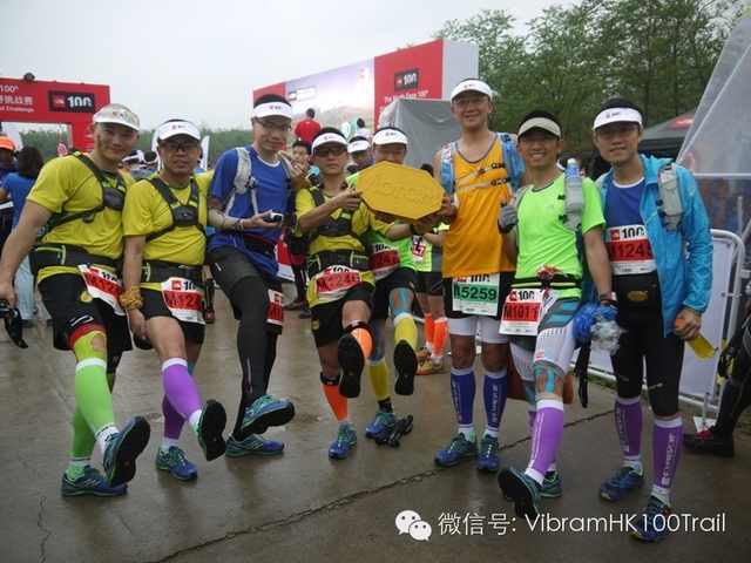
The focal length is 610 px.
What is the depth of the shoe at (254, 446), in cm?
323.3
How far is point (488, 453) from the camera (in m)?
3.08
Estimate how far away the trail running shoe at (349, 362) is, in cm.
244.0
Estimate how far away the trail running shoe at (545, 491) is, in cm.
278.6
